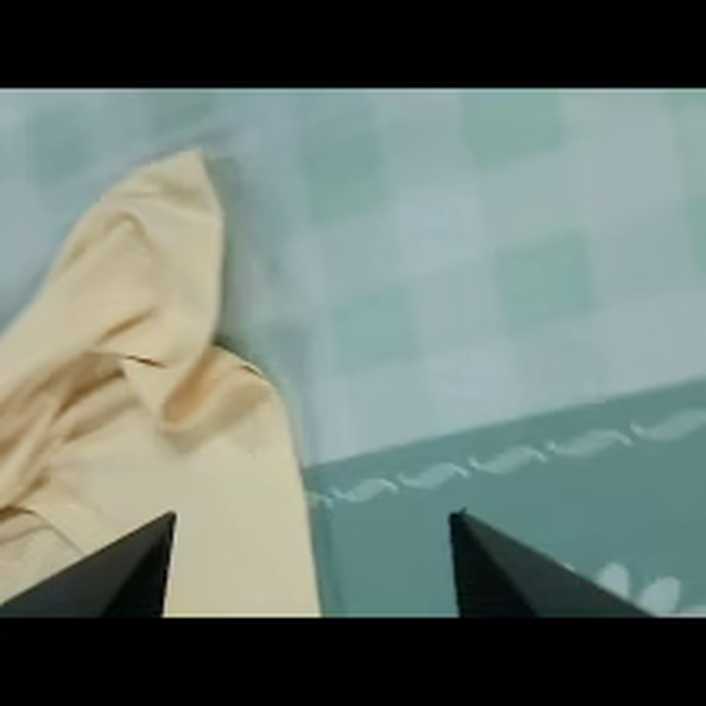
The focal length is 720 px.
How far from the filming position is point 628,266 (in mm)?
323

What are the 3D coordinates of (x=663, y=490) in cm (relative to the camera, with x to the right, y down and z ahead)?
(16.0, 4.4, 32.5)

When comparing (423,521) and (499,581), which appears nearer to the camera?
(499,581)

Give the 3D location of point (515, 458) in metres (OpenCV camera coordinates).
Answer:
(0.100, 0.032, 0.347)

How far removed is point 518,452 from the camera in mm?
346

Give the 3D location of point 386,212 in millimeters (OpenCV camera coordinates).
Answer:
(40, -89, 359)

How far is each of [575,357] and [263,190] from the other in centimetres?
18.0

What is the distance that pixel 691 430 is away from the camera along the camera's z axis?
1.049ft

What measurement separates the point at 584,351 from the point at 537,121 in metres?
0.108

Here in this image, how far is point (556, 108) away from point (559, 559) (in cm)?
20.9

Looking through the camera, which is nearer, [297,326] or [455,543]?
[455,543]

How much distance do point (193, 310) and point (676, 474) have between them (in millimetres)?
249

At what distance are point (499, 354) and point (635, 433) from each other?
0.228 ft

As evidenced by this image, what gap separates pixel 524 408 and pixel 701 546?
0.096 m

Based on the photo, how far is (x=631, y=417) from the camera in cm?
32.7

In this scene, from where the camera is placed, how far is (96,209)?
16.17 inches

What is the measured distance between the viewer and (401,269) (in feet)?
1.177

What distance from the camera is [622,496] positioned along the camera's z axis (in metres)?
0.331

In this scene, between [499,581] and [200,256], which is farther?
[200,256]

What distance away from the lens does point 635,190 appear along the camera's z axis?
0.320 meters

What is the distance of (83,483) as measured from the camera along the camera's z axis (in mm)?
439
